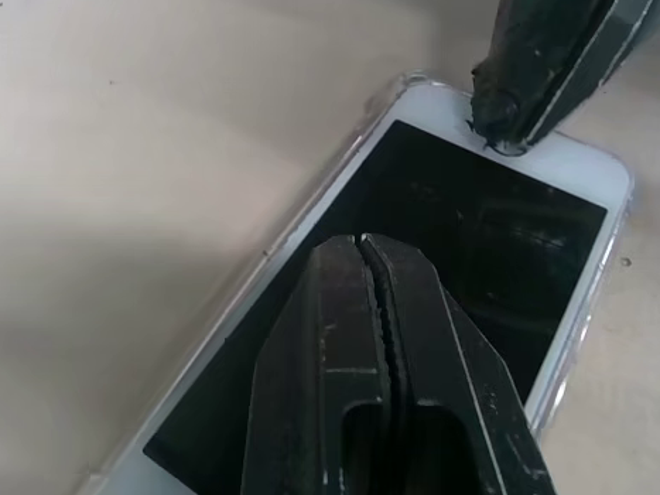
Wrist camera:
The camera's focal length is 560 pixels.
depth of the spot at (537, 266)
~113 millimetres
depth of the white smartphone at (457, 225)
~115 millimetres
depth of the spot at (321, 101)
~130 millimetres
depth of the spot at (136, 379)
~97 millimetres
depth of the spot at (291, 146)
~124 millimetres
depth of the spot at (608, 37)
~102 millimetres
